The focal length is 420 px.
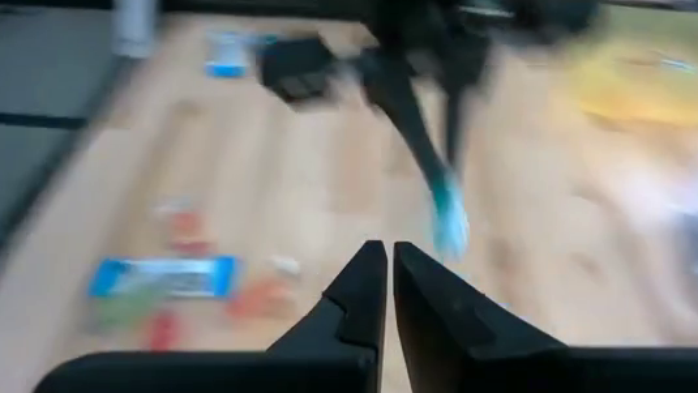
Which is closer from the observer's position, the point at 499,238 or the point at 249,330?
the point at 249,330

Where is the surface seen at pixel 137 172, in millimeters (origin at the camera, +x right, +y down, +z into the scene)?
(-186, -21, 378)

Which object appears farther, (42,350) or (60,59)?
(60,59)

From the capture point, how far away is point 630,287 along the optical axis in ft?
1.02

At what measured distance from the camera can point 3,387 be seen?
26.0 centimetres

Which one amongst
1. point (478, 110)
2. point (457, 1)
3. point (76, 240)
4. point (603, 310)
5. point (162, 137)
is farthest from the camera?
point (478, 110)

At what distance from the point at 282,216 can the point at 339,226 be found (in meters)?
0.05

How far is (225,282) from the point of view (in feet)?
1.00

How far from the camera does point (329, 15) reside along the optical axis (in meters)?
0.56

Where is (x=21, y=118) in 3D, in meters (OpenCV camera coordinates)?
(-1.277, -0.305, 1.666)

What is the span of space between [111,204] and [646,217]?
0.45 meters

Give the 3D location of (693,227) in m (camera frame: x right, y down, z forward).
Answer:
(0.283, 0.026, 0.340)

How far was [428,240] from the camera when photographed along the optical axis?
33.7cm

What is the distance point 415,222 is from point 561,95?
25.5cm

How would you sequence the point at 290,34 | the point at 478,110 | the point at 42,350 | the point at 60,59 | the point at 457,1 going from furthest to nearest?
the point at 60,59, the point at 290,34, the point at 478,110, the point at 42,350, the point at 457,1

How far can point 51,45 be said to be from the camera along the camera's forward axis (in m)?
2.05

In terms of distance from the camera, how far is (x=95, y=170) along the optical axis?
1.238 ft

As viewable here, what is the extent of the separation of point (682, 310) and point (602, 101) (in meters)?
0.23

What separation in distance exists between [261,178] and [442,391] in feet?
1.06

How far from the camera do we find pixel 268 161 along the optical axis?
0.39m

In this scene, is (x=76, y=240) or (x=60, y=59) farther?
(x=60, y=59)

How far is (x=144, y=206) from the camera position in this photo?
0.35 metres

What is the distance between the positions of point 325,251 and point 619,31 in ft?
1.47
